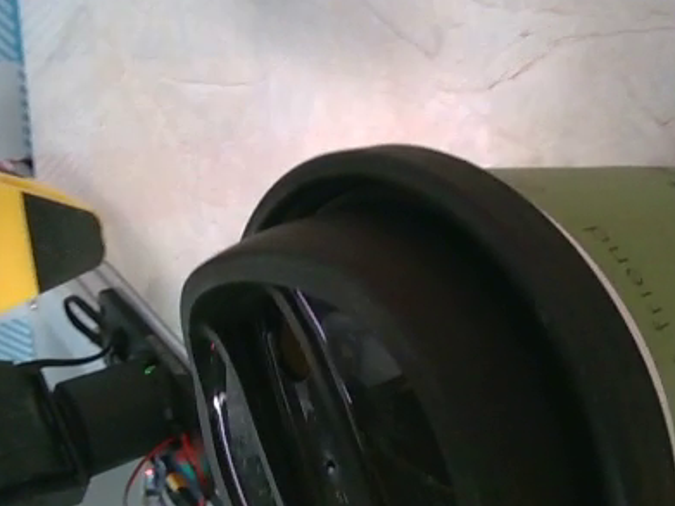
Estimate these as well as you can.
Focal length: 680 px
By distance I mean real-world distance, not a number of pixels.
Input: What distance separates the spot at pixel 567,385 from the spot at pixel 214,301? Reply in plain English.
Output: Looks like 53 mm.
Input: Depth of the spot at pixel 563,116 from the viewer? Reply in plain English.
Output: Somewhere near 189 mm.
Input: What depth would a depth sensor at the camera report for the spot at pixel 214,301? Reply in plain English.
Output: It's roughly 104 mm from the lens.
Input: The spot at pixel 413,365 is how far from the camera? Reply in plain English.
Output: Approximately 76 mm.
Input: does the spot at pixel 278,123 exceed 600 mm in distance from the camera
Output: no
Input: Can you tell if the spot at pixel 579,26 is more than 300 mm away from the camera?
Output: no
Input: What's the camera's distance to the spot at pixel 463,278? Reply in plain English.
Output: About 83 mm.
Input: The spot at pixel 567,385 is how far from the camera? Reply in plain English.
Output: The spot at pixel 567,385 sits about 78 mm away.
